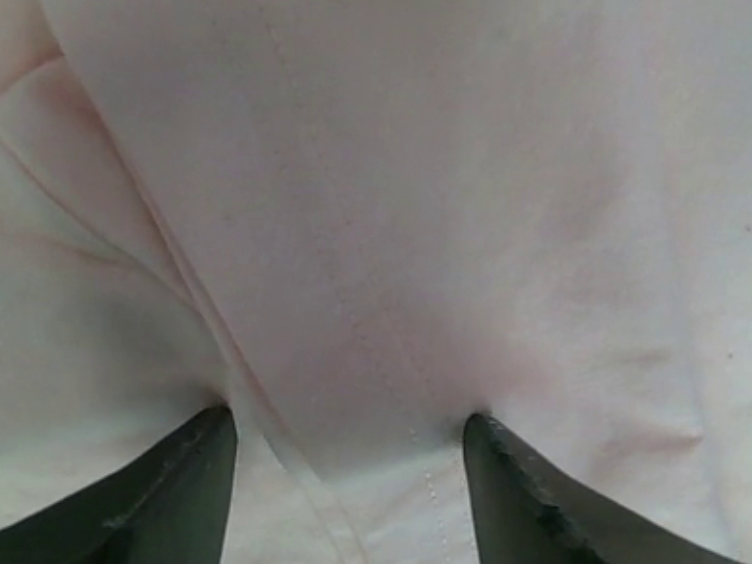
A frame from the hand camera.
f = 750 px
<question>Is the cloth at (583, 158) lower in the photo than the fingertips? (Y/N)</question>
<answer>N.</answer>
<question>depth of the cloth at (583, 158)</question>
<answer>I'd estimate 5.3 inches.</answer>
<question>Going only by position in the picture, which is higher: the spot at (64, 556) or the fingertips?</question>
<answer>In the picture, the fingertips appear higher than the spot at (64, 556).</answer>
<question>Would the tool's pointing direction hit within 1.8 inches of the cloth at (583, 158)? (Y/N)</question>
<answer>N</answer>
